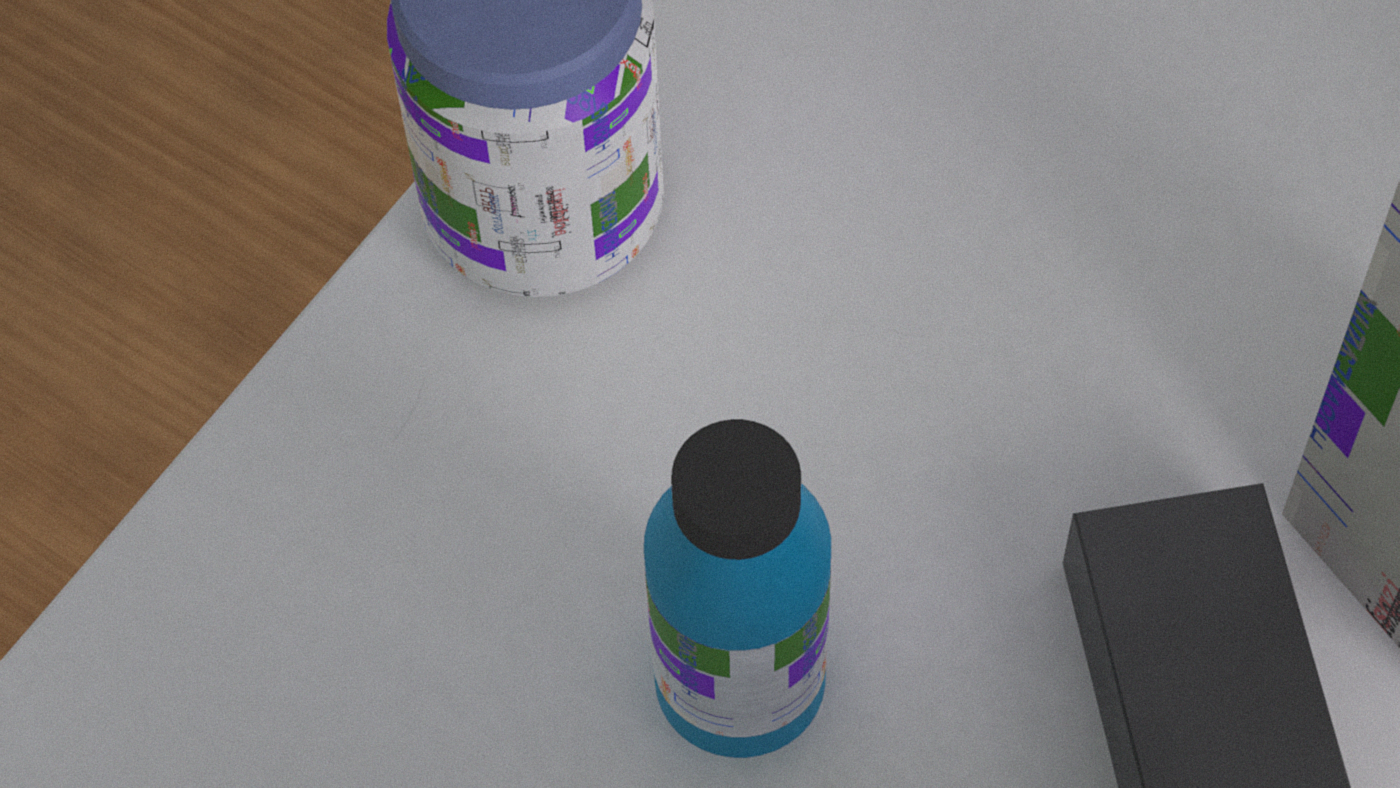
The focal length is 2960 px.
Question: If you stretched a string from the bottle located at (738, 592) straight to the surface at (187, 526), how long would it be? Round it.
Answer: About 19 centimeters.

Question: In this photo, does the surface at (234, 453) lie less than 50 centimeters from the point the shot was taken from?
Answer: No.

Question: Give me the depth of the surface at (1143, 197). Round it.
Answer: About 85 centimeters.

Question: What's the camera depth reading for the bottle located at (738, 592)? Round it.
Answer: About 69 centimeters.

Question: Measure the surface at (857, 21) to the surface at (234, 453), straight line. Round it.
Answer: About 23 centimeters.

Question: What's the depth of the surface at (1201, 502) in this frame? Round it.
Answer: About 77 centimeters.

